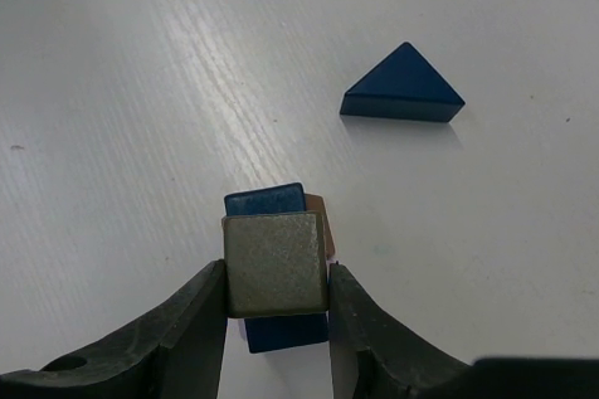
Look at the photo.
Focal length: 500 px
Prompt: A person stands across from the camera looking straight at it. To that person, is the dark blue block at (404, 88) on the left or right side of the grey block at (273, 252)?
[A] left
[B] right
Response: [A]

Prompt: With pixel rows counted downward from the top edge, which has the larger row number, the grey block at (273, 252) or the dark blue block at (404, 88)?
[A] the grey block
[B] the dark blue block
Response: [A]

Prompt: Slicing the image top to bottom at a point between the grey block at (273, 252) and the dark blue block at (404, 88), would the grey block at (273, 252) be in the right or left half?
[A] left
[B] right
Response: [A]

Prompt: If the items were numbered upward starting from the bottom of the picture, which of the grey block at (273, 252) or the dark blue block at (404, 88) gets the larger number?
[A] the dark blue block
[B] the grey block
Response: [A]

